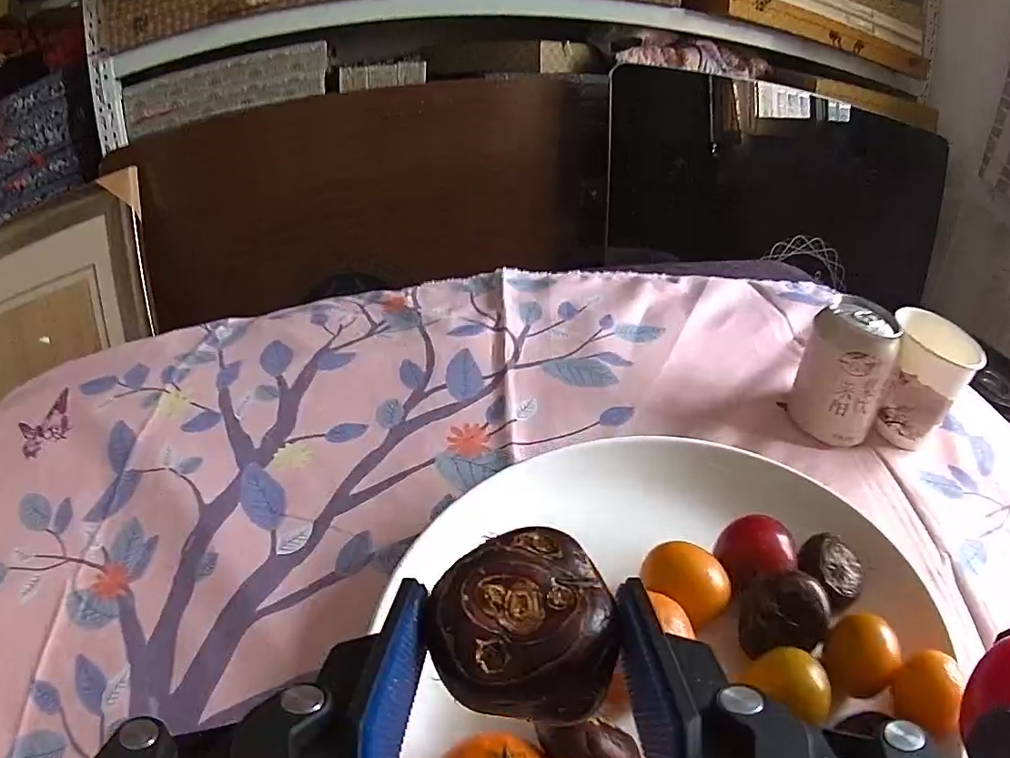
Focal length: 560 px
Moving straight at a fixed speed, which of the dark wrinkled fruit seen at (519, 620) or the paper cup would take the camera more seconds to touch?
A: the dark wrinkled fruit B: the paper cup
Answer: B
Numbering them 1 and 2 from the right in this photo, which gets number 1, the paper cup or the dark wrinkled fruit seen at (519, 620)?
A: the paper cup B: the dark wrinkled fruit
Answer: A
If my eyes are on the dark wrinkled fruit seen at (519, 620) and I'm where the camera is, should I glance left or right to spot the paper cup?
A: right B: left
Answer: A
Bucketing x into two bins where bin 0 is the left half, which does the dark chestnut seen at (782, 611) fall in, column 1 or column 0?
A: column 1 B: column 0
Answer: A
